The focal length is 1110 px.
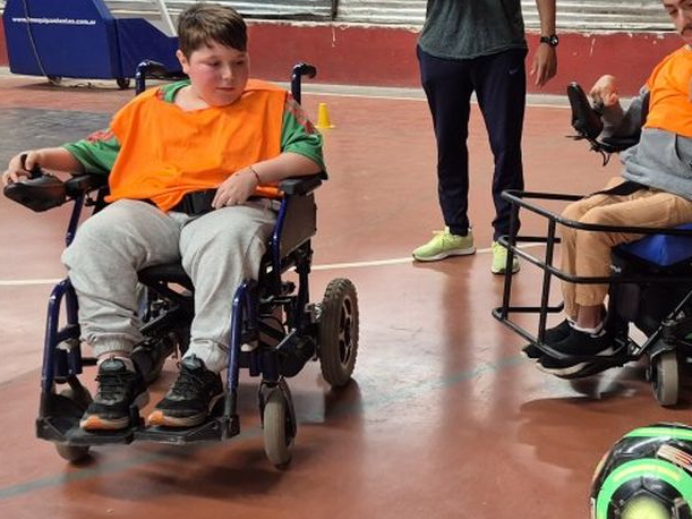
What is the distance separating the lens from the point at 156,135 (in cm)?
331

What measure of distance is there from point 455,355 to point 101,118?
632 centimetres

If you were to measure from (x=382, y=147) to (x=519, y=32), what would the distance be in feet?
11.1

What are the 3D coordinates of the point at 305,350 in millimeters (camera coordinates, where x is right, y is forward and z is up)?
(-108, 3229, -260)

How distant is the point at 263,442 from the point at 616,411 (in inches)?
41.4

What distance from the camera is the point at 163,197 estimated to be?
3233mm

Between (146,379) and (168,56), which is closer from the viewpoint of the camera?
(146,379)

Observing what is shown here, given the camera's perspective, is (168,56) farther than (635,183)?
Yes

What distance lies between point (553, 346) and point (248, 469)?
1.01 metres

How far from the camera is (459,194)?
4925 millimetres

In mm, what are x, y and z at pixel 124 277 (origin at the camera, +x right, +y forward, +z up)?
(-570, 3077, -47)

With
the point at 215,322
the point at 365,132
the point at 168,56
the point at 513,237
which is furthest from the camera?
the point at 168,56

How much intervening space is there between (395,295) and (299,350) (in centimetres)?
143

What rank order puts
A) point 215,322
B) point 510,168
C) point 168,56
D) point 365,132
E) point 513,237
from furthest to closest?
point 168,56
point 365,132
point 510,168
point 513,237
point 215,322

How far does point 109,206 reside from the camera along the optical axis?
3198 mm

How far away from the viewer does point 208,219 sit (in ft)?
10.1

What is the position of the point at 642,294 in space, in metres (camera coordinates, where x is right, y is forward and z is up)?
(0.91, 3.33, -0.11)

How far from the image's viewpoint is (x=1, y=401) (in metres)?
3.67

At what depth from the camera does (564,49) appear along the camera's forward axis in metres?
10.4

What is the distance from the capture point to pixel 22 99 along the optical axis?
430 inches

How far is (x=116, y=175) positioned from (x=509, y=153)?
1865 mm

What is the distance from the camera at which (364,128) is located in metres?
8.88

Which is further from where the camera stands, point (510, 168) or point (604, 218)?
point (510, 168)
